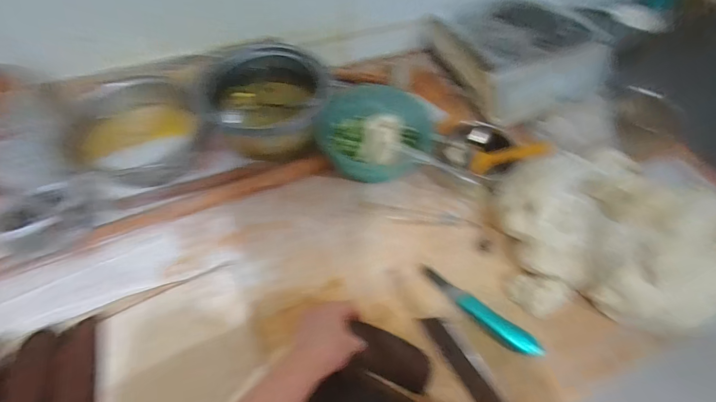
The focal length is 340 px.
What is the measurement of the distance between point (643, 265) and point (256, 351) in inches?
22.64

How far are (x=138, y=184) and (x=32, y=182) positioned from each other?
0.148 meters

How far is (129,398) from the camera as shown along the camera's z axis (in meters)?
0.446

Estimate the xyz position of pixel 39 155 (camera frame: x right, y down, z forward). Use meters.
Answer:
(-0.531, -0.076, 0.561)

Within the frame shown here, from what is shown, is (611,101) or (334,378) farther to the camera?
(611,101)

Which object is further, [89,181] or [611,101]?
[611,101]

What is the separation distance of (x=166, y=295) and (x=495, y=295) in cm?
52.3

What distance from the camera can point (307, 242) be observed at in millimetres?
590

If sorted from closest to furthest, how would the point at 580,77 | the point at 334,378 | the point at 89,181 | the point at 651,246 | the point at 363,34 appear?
1. the point at 334,378
2. the point at 651,246
3. the point at 89,181
4. the point at 580,77
5. the point at 363,34

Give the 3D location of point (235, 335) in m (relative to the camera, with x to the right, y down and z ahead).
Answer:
(-0.182, 0.200, 0.501)

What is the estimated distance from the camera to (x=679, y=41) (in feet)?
3.697

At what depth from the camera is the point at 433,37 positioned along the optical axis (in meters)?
0.764

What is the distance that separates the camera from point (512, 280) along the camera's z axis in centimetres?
55.7

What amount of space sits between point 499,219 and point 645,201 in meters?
0.204

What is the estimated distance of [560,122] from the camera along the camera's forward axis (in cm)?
69.2

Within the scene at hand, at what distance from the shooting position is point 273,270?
0.560m

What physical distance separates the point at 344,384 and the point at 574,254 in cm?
41.4

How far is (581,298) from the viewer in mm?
544

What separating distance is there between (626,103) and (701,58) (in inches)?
25.77

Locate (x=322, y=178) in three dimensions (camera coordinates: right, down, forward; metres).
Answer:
(-0.070, -0.045, 0.670)

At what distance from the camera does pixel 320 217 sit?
61.7 centimetres

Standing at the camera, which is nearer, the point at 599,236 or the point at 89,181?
the point at 599,236

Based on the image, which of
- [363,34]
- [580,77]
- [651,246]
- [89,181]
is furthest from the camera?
[363,34]
